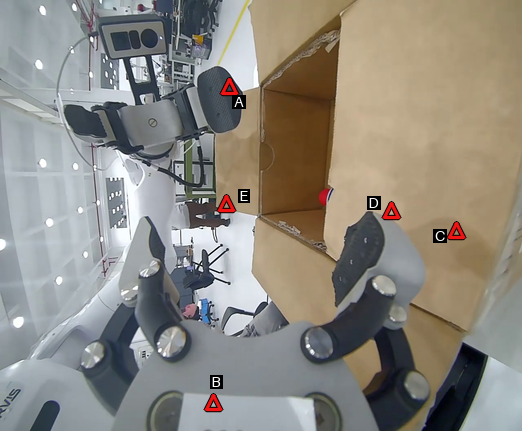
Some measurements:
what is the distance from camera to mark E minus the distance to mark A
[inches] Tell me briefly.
I'd say 11.6 in.

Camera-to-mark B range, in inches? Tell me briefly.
I'd estimate 1.8 in.

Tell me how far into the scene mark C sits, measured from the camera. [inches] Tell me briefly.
I'd say 4.3 in.

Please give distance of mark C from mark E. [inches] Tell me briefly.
They're about 16.5 in apart.

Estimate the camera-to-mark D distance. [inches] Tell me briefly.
Estimated at 5.6 in.

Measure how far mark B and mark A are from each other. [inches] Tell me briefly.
Estimated: 8.5 in.

